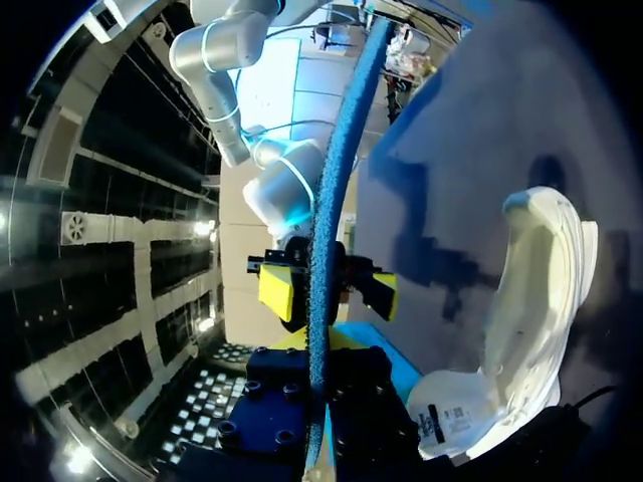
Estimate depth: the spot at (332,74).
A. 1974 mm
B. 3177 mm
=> A
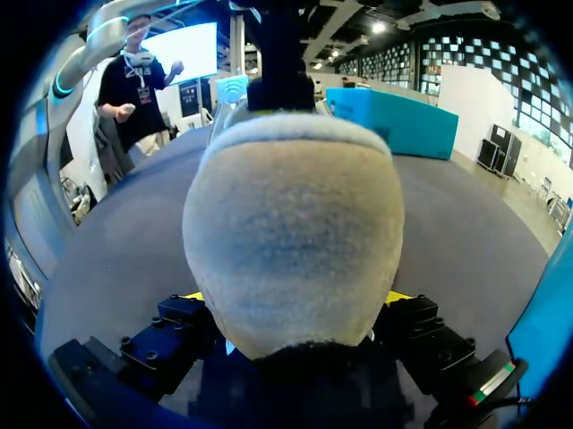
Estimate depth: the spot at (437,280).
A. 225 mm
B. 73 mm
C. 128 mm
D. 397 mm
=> C
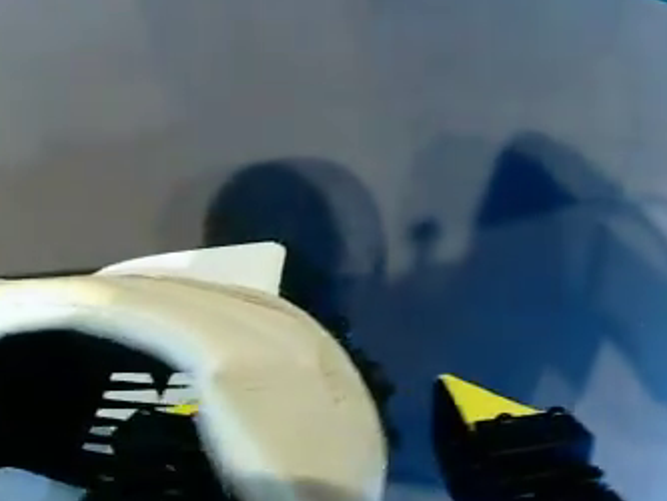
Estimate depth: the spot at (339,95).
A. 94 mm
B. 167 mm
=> B
